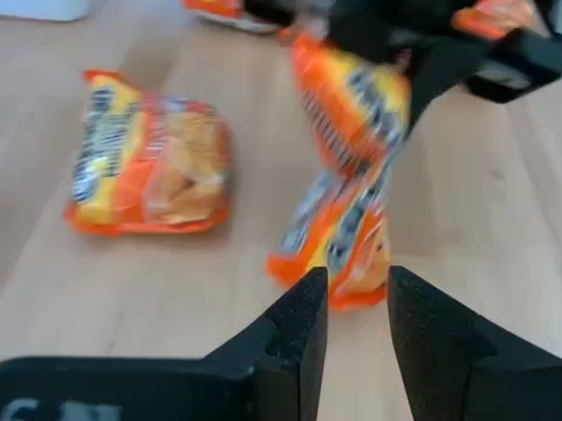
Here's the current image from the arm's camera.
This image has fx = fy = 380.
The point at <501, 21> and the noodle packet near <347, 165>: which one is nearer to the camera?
The noodle packet near <347, 165>
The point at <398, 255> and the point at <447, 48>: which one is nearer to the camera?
The point at <447, 48>
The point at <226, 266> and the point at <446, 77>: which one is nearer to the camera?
The point at <446, 77>
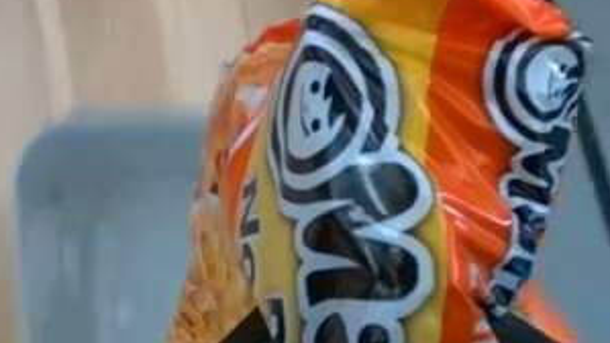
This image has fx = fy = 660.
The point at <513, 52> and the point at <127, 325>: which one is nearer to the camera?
The point at <513, 52>
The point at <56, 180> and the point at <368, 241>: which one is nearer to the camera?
The point at <368, 241>
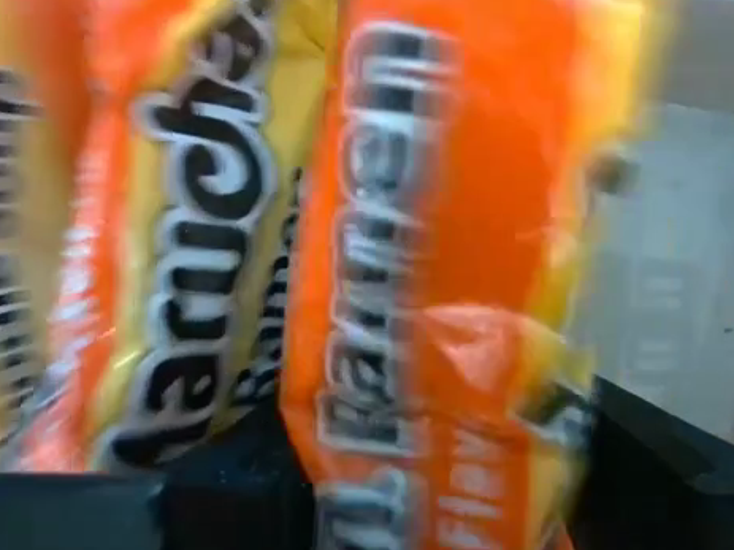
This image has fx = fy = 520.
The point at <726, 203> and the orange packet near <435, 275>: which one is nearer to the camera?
The orange packet near <435, 275>
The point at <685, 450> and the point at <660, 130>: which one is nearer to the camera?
The point at <685, 450>
